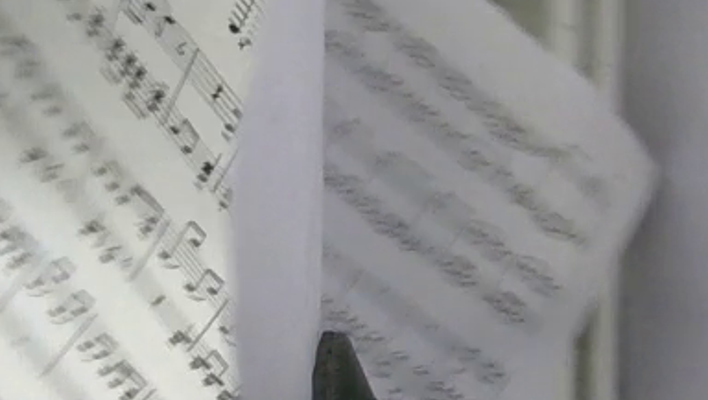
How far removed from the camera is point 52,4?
281mm

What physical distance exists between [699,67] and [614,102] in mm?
36

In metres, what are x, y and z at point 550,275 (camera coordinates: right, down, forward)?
(0.079, 0.031, 0.321)

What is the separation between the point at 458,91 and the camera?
32.3 cm

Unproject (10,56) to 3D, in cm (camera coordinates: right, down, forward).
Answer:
(-12.1, -5.0, 28.2)

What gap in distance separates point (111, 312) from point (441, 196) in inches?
5.17

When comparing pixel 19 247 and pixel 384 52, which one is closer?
pixel 19 247

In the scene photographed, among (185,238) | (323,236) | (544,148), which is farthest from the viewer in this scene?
(544,148)

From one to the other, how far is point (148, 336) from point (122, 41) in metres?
0.10

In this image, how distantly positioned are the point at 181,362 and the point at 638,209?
200mm

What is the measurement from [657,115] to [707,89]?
0.03 metres

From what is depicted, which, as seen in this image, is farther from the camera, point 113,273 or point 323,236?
point 323,236

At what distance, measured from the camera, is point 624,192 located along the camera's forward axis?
1.109 ft

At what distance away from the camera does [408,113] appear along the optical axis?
31.7 centimetres

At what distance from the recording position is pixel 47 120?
0.28 meters

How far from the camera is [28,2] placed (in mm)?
281

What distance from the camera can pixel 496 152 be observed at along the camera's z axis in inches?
12.70

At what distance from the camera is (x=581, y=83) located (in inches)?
13.42

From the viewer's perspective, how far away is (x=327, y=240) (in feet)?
0.99

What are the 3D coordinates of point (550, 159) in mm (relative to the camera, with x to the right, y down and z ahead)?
(80, -16, 328)

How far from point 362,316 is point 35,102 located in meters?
0.14

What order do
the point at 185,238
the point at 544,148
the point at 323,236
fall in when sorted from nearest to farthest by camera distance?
the point at 185,238 < the point at 323,236 < the point at 544,148
